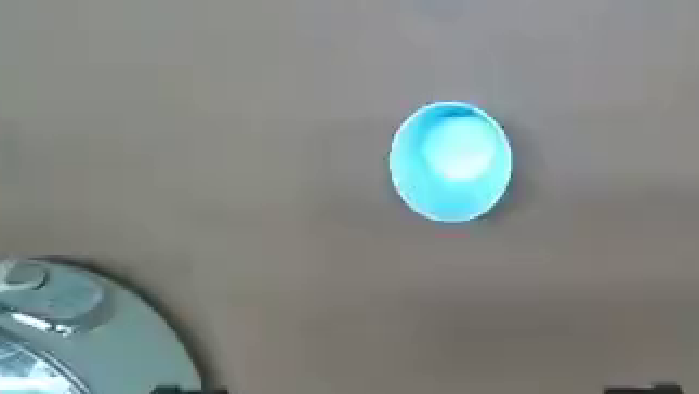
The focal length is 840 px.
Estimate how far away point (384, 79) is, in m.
0.605
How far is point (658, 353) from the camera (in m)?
0.620
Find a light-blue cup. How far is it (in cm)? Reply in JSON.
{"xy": [453, 154], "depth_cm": 60.0}
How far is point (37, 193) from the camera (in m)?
0.630
